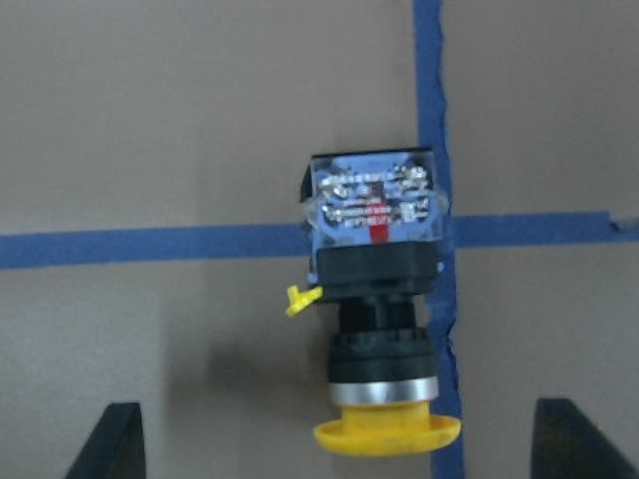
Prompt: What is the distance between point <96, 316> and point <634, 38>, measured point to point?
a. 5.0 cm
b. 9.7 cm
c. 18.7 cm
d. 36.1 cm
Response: c

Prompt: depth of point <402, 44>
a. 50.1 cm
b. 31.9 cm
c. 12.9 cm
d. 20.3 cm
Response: d

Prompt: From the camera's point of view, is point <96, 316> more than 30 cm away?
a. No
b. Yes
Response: a

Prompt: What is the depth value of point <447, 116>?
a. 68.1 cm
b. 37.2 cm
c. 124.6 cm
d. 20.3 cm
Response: d

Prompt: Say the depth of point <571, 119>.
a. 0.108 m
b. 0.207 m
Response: b

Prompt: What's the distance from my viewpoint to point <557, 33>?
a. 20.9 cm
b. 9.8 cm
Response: a

